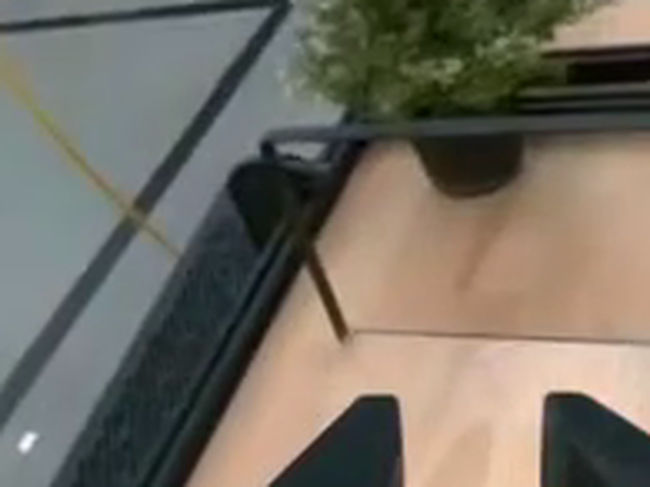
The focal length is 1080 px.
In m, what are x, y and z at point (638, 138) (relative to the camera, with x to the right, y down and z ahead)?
(0.213, -0.071, 0.724)

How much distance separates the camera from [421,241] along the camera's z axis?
28.11 inches

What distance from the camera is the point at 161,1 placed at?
3.18 metres

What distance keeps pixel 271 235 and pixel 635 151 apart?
9.89 inches

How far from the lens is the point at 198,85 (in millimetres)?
2756

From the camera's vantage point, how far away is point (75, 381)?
79.79 inches

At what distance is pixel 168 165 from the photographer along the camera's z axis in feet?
8.20

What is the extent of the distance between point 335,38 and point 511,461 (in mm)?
264

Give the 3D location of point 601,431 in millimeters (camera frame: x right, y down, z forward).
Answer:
(24, 16, 93)

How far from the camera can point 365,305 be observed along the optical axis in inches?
26.98

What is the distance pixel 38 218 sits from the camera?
8.200ft

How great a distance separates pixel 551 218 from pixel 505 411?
0.20 meters

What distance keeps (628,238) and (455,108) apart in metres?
0.14

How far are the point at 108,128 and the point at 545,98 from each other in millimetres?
2086

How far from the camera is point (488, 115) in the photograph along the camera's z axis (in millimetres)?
665

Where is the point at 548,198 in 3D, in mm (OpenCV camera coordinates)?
(148, -30, 709)

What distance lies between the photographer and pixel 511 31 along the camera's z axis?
24.27 inches
